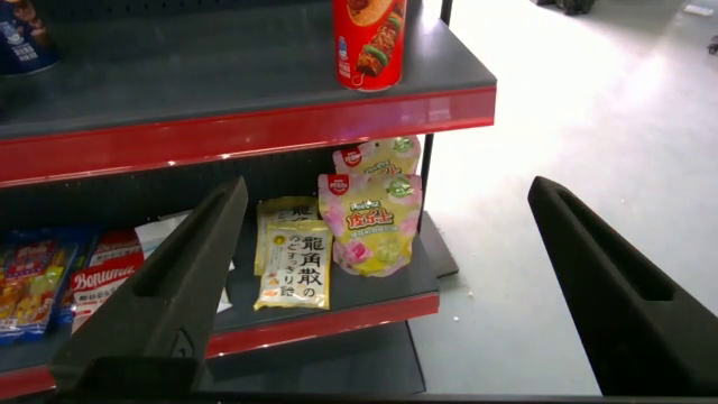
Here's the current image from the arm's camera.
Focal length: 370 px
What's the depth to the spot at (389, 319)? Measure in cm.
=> 69.5 cm
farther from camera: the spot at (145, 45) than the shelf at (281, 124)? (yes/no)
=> Yes
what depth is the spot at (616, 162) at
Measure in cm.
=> 172.7 cm
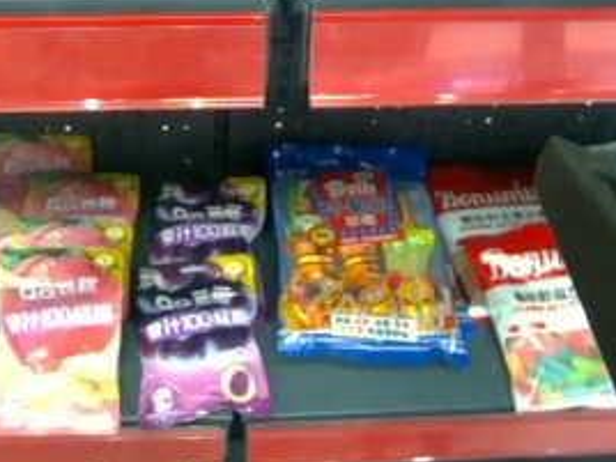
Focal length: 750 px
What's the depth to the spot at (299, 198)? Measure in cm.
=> 74.4 cm
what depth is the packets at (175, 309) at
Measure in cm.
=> 67.9 cm
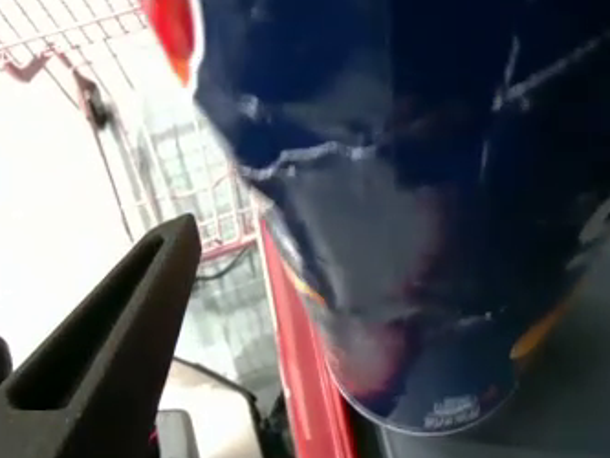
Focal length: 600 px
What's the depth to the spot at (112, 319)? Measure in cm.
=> 9.9 cm
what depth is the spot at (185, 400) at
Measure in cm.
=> 95.0 cm
